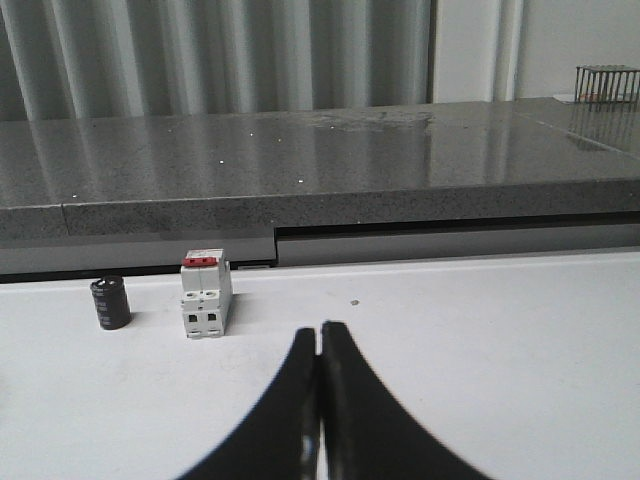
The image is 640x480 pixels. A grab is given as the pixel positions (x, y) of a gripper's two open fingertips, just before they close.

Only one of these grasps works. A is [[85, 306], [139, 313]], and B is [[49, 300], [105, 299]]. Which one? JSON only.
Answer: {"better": "A", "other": "finger_hits_object"}

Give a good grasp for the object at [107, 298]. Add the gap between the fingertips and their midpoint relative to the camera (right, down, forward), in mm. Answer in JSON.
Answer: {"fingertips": [[85, 316], [140, 302]], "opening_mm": 52, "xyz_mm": [-204, 81, 496]}

